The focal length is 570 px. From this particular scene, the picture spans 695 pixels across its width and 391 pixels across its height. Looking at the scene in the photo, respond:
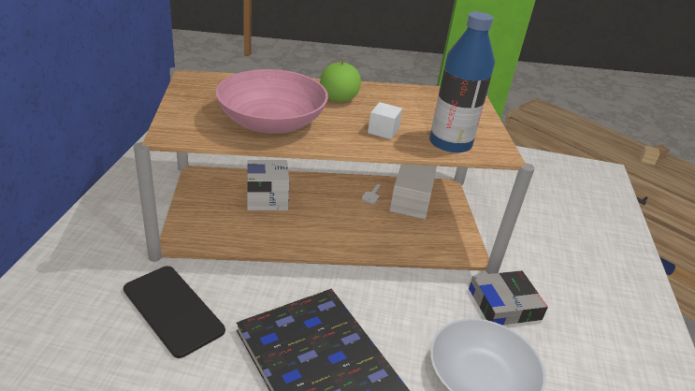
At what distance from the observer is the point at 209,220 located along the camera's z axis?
901 mm

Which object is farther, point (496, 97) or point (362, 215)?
point (496, 97)

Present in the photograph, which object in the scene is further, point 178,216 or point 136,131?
point 136,131

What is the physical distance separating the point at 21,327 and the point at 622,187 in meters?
1.038

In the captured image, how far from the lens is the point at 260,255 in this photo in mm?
847

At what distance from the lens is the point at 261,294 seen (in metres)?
0.793

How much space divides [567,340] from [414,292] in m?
0.212

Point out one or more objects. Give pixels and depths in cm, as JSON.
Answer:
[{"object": "box", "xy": [507, 297], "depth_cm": 80.0}, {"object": "bottle", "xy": [464, 87], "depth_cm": 72.9}, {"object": "block", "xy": [412, 190], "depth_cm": 93.4}]

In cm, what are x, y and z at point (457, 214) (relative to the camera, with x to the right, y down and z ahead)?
(18.7, 3.3, 98.2)

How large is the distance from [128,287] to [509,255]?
57.3 cm

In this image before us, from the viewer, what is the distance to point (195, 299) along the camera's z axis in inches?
29.96

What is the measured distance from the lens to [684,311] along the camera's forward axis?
5.219 ft

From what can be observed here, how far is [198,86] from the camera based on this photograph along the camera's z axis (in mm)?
870

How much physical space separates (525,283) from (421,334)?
17.6 cm

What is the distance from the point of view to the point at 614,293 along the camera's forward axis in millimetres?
873

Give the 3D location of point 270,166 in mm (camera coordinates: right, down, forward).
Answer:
(-126, -48, 937)

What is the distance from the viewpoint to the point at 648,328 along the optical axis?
2.691ft

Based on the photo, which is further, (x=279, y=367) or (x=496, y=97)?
(x=496, y=97)
